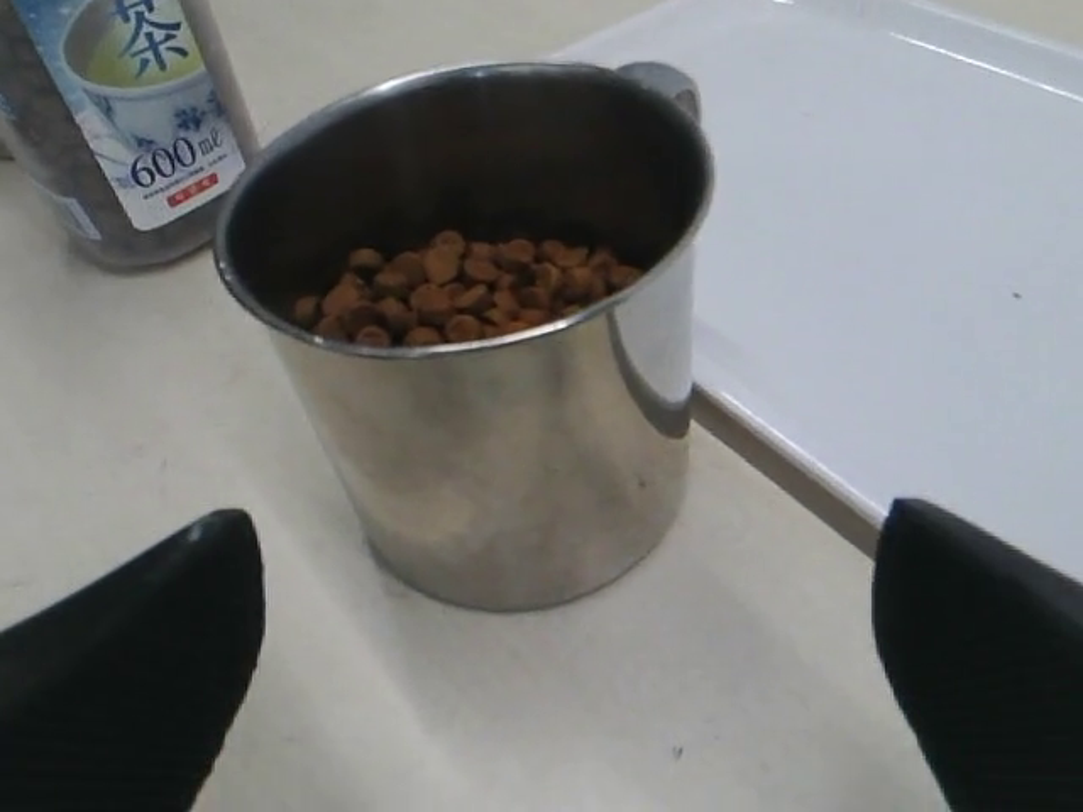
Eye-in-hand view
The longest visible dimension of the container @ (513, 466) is 4.2 in.
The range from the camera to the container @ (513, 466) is 5.3 in.
